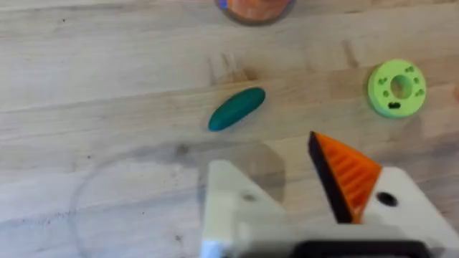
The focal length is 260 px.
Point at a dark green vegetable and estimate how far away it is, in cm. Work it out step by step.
Location: (237, 108)
Endpoints: (208, 126), (263, 89)
Apparent size = √((263 − 208)² + (126 − 89)²) = 66 px
Physical size ≈ 9.2 cm
Depth = focal length × physical size ÷ apparent size = 260 × 9.2 ÷ 66 = 36.2 cm
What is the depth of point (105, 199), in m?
0.350
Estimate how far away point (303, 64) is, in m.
0.404
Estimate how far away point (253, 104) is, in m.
0.359
